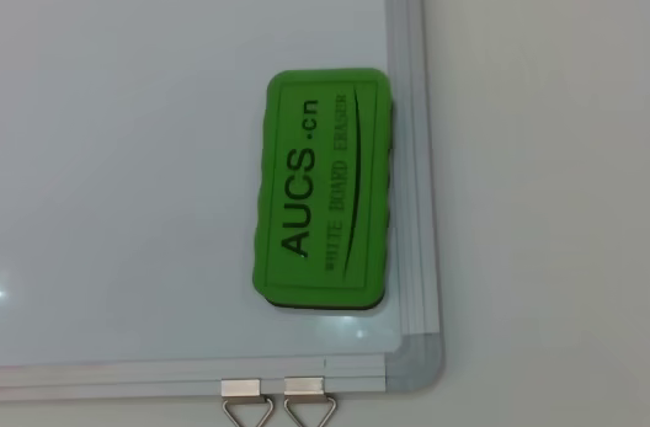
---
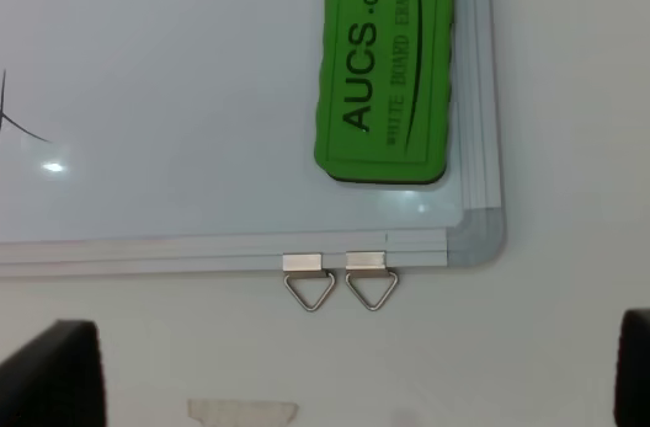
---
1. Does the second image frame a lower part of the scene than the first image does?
yes
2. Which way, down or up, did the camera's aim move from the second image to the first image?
up
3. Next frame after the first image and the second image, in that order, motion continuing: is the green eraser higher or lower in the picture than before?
higher
